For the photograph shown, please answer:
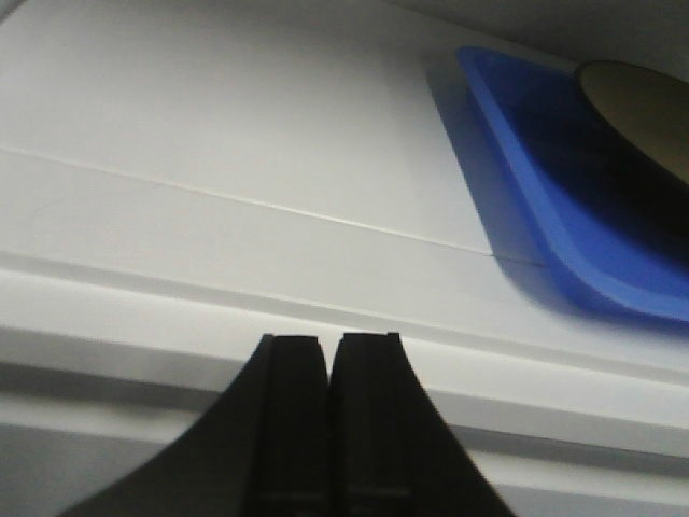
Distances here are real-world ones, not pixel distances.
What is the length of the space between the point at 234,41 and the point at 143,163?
0.17 metres

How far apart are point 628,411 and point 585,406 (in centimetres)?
2.1

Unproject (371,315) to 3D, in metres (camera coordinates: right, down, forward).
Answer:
(0.017, 0.033, 0.225)

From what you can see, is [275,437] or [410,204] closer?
[275,437]

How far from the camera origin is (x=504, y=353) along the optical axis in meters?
0.23

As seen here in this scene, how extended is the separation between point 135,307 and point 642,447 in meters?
0.23

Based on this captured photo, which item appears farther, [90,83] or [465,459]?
[90,83]

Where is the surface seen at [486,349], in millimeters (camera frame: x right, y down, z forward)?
(67, 49, 233)

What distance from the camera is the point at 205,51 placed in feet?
1.21

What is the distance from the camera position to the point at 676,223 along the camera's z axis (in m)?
0.34

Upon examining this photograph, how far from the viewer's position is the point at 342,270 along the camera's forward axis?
240mm

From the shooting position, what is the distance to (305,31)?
1.472 ft

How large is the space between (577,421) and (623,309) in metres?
0.05

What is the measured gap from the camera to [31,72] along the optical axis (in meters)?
0.29

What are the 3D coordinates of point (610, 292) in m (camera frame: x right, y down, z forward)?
(0.125, 0.025, 0.239)

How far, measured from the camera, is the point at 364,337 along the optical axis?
110 mm

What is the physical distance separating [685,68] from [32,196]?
0.68 meters

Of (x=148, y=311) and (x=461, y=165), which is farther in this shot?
(x=461, y=165)

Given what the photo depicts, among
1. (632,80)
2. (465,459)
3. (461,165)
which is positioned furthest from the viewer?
(632,80)

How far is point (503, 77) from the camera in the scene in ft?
1.49

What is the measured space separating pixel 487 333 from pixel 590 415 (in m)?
0.06

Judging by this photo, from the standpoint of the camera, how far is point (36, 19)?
1.098 feet

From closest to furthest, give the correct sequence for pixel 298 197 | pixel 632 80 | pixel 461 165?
pixel 298 197
pixel 461 165
pixel 632 80
